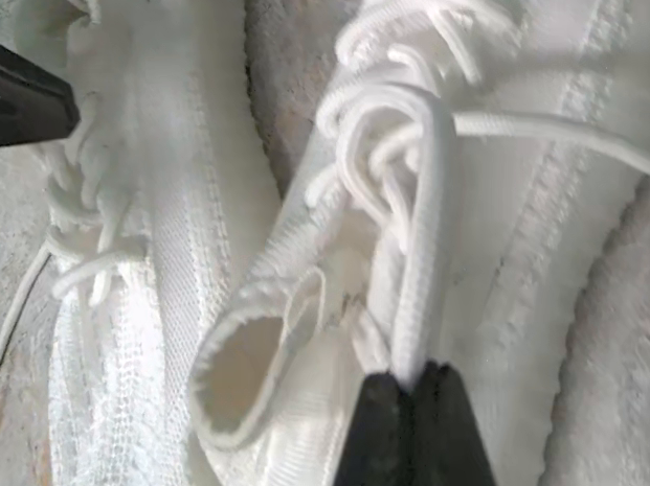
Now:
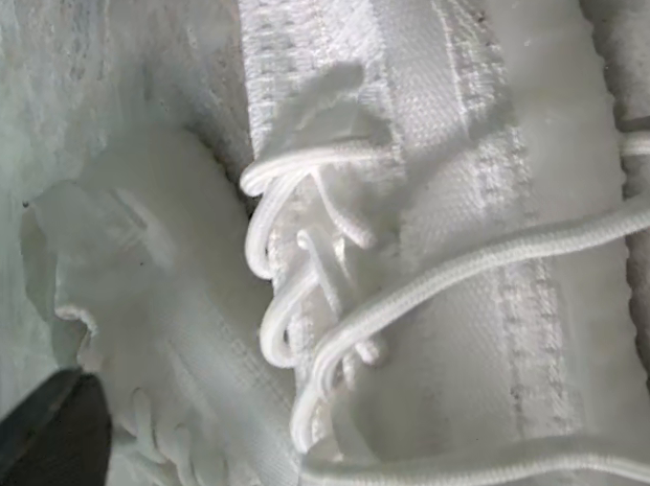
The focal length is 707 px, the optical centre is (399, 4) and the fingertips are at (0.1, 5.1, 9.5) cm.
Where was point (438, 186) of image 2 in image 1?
[533, 81]
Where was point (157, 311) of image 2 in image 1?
[139, 45]
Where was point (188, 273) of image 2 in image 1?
[186, 30]
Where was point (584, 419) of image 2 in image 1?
[536, 308]
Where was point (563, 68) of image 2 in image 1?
out of view
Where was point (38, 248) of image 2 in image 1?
out of view
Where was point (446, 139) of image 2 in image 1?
[560, 52]
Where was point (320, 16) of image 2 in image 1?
out of view
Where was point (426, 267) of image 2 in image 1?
[514, 115]
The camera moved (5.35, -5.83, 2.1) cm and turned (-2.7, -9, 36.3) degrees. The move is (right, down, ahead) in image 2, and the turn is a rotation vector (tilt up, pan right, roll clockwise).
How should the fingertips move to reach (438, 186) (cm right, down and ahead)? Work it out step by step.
Same point in image 1: (533, 81)
Lens distortion: small
With the camera's turn undone = (533, 81) rotated by (2.7, 9, -36.3) degrees = (655, -81)
Disparity in y = -81 - 186 = -267 px
Pixels from centre = -81 - 4 = -85 px
Depth = (focal length * move down - pixels from centre * move ahead) / disparity = (707 * (-5.83) - (-85) * 2.1) / (-267) = (-4121.81 - (-178.5)) / (-267) = -3943.31 / (-267) = 14.8 cm
Right of the camera: about 0.8 cm
Down from the camera: about 3.6 cm
Offset = (right, down, depth) - fingertips = (0.8, 3.6, 14.8) - (0.1, 5.1, 9.5) = (0.7, -1.5, 5.3) cm
Would closing now pinch that exact spot? no
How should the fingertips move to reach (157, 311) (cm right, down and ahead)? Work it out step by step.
Same point in image 1: (139, 45)
Lens distortion: small, but non-square pixels can throw off triangulation
Depth: about 25.0 cm
Right of the camera: about -8.6 cm
Down from the camera: about 10.2 cm
Offset = (right, down, depth) - fingertips = (-8.6, 10.2, 25.0) - (0.1, 5.1, 9.5) = (-8.7, 5.1, 15.5) cm
Would closing now pinch that exact spot? no
